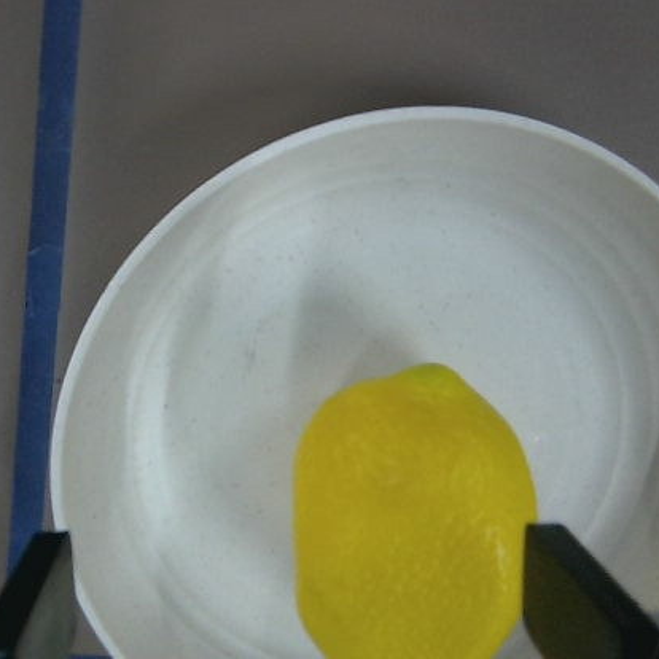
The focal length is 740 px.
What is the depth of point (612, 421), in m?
0.229
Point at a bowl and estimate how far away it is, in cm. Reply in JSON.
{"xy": [484, 244], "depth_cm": 21.5}
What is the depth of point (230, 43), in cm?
20.4
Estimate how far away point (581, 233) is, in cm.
21.0
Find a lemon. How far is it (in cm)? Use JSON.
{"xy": [414, 483], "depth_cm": 17.2}
